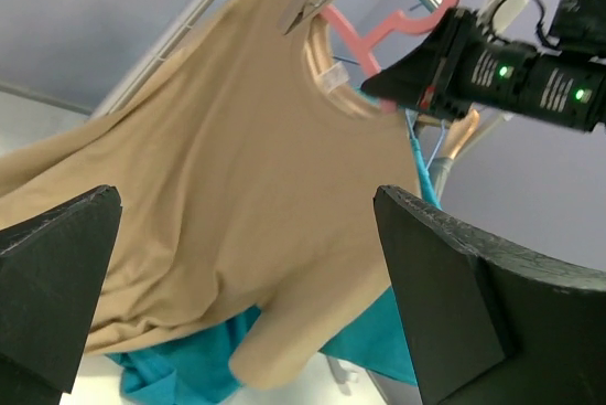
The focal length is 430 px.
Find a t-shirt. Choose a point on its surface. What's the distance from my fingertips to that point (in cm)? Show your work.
Where the fingertips would meet: pixel (246, 193), depth ≈ 14.9 cm
T-shirt: pixel (246, 170), depth ≈ 53.2 cm
Forward = object depth − fingertip depth = 53.2 − 14.9 = 38.3 cm
Right of the fingertips ≈ -1.5 cm
Down from the fingertips ≈ 1.3 cm
Straight-line distance = √(forward² + right² + down²) = √(38.3² + (-1.5)² + 1.3²) = 38.4 cm
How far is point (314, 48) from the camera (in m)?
0.507
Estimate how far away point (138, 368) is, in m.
0.449
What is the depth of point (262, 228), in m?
0.503
